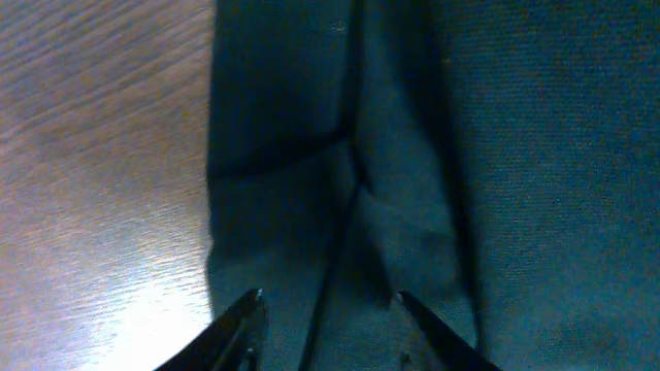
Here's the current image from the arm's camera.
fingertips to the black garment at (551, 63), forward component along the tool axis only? 2.3 cm
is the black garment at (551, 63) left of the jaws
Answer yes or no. no
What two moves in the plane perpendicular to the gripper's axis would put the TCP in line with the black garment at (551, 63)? 6.0 cm right, then 6.4 cm up
